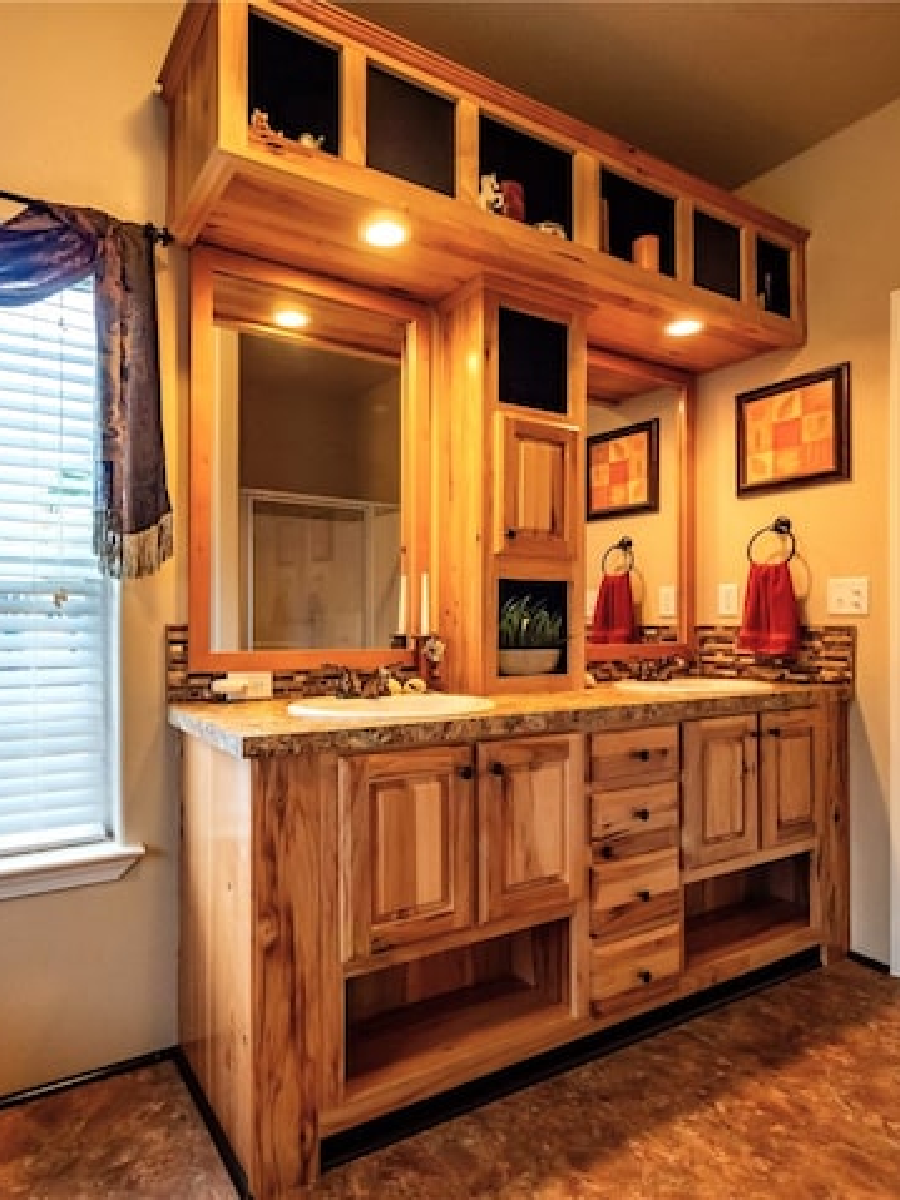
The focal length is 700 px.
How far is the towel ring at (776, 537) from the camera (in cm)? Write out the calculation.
Opposite edges: (746, 546), (798, 546)
Real size: about 18.4 cm
Size in the image = 798 - 746 = 52 px
Depth = focal length * real size / size in the image = 700 * 18.4 / 52 = 247.7 cm
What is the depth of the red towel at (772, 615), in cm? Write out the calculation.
Opposite edges: (768, 562), (768, 658)
Real size: about 33.5 cm
Size in the image = 658 - 562 = 96 px
Depth = focal length * real size / size in the image = 700 * 33.5 / 96 = 244.3 cm
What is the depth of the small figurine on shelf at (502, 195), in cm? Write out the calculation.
Opposite edges: (481, 175), (523, 221)
Real size: about 16.3 cm
Size in the image = sqrt((523 - 481)^2 + (221 - 175)^2) = 62 px
Depth = focal length * real size / size in the image = 700 * 16.3 / 62 = 184.0 cm
